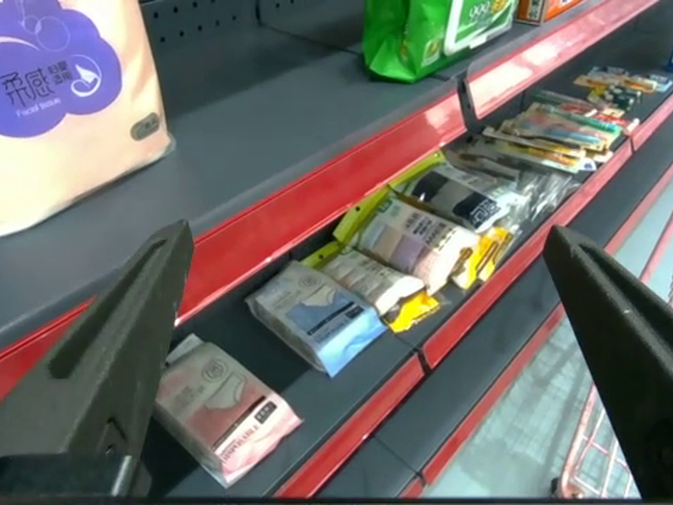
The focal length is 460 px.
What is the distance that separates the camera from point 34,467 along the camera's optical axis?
6.4 centimetres

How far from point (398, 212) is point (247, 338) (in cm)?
34.9

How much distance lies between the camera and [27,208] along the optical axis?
28.1 cm

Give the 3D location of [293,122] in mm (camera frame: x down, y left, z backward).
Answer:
(-104, 35, -371)

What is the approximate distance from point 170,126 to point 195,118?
22 millimetres

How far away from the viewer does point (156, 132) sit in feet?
1.073

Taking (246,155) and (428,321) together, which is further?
(428,321)

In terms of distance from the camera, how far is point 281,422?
59.0cm

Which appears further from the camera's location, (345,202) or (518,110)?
(518,110)

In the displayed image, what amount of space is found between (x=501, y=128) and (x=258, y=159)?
0.933 metres

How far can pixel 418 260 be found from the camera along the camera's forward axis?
0.773 metres

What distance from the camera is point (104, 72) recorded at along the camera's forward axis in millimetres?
279

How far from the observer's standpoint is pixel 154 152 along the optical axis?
332 mm

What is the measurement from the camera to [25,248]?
0.274 m

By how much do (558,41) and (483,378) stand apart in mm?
767

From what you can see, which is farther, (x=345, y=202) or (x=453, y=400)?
(x=453, y=400)

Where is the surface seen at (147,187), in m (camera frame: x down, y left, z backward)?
(-0.044, 0.129, -0.313)

